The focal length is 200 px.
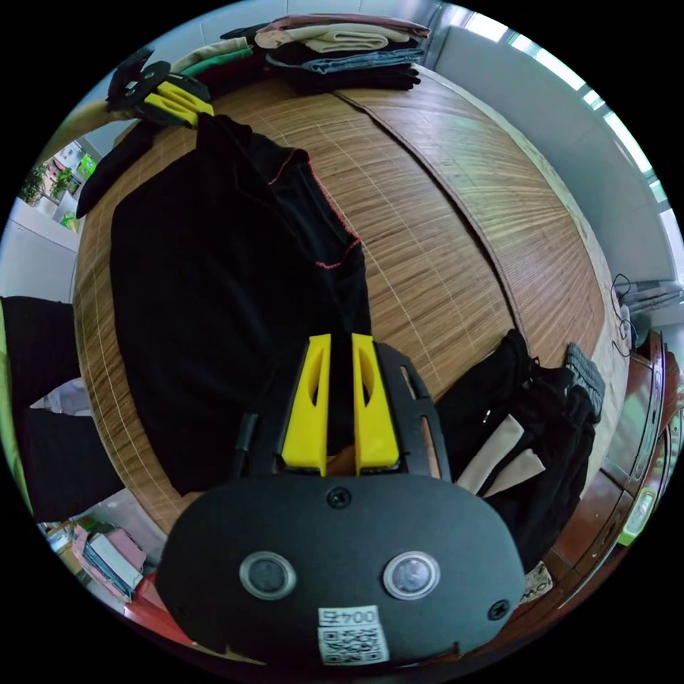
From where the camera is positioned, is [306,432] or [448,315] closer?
[306,432]

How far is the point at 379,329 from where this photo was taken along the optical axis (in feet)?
0.64

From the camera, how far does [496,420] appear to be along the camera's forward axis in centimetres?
18.2

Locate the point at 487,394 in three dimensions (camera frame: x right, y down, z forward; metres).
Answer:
(0.159, 0.052, 0.183)

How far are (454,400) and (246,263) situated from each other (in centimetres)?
26.2

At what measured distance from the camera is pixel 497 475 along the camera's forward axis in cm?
14.2

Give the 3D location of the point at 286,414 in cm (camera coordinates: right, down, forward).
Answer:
(-2.2, 2.6, 7.3)

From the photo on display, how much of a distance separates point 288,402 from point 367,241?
0.19 metres

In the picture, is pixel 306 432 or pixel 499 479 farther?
pixel 499 479

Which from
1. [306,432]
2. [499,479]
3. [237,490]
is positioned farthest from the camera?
[499,479]

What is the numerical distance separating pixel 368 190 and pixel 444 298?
0.527 ft

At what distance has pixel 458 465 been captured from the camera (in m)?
0.17

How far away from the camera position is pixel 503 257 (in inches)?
8.20

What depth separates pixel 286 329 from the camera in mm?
186

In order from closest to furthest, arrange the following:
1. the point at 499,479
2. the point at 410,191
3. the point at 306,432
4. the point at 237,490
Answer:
the point at 237,490, the point at 306,432, the point at 499,479, the point at 410,191

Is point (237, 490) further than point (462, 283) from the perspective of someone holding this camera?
No

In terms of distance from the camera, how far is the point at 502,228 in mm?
210

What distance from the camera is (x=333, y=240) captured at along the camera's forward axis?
0.19m

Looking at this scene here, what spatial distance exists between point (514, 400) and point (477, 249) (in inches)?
7.81

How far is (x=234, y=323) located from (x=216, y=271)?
2.55 inches

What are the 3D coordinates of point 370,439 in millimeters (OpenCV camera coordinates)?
(9, 32, 65)

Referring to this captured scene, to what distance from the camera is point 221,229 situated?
0.588ft

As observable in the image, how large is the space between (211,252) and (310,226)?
0.383 feet
